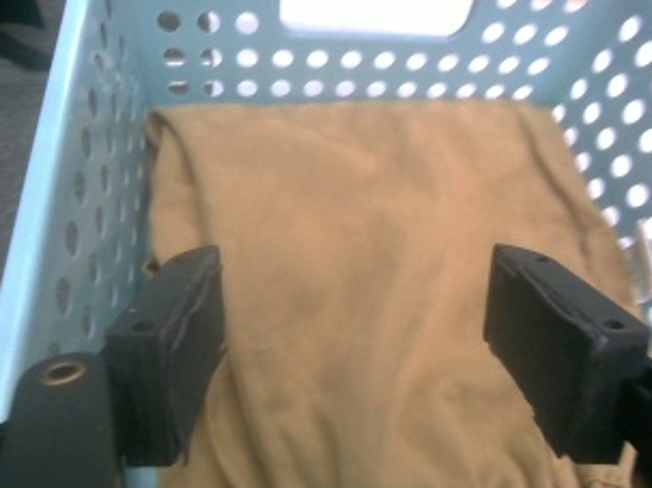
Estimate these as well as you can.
(1) Check whether the distance from the camera to the cloth located at (371, 282) is below 8 centimetres. Return JSON.
Solution: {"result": false}
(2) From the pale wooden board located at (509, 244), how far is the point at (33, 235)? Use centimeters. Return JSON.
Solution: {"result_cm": null}
